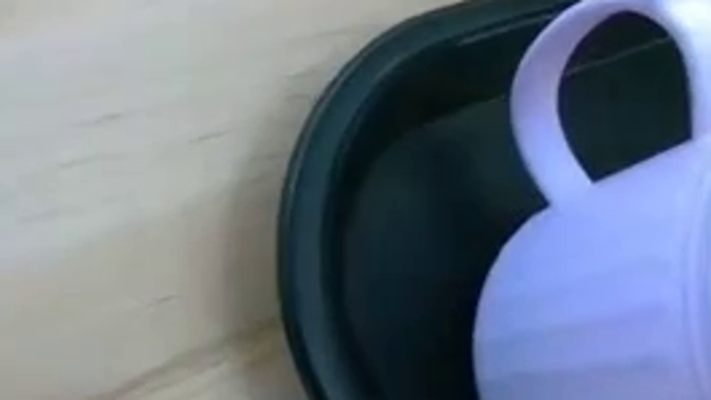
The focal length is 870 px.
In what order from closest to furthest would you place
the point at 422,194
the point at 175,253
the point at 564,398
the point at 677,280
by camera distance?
the point at 677,280 → the point at 564,398 → the point at 175,253 → the point at 422,194

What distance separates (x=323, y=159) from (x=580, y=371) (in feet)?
0.231

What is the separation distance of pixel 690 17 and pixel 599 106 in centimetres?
9.0

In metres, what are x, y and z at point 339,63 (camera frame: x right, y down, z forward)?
(-0.003, -0.033, 0.218)

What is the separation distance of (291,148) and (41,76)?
0.177ft

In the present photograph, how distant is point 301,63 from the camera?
0.700 ft

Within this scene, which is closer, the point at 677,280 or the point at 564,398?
the point at 677,280

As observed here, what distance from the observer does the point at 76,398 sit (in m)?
0.173

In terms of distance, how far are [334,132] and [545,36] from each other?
51mm

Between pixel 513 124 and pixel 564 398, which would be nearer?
pixel 564 398

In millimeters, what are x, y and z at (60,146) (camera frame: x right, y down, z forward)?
(-59, -10, 185)

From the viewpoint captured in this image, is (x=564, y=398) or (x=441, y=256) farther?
(x=441, y=256)

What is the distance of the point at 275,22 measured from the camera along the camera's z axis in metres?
0.213

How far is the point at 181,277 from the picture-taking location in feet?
0.617

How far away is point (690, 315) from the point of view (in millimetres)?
133

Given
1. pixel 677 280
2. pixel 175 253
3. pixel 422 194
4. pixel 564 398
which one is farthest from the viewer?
pixel 422 194

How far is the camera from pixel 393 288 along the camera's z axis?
0.205 metres

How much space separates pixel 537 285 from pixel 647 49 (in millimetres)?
120

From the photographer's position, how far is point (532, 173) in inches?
8.22

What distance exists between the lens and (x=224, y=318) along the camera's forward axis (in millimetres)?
190

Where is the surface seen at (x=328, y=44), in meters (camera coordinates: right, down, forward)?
(-0.006, -0.037, 0.218)

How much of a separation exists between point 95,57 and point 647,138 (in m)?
0.153

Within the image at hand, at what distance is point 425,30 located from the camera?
0.681ft
